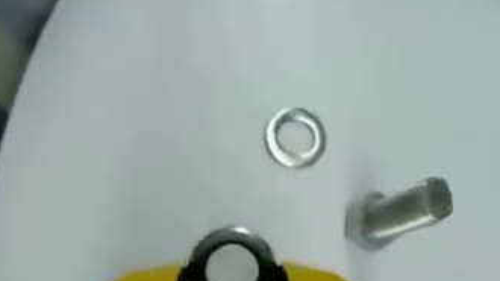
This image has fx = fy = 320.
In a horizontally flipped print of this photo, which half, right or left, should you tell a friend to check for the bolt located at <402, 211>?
left
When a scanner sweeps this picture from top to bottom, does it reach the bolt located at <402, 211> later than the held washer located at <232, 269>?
no
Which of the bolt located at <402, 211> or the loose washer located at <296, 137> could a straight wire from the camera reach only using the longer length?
the loose washer
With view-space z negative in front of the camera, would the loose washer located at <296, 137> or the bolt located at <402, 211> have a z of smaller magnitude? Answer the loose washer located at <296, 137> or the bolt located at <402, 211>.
the bolt
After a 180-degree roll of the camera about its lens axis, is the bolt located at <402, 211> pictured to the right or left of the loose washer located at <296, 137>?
left
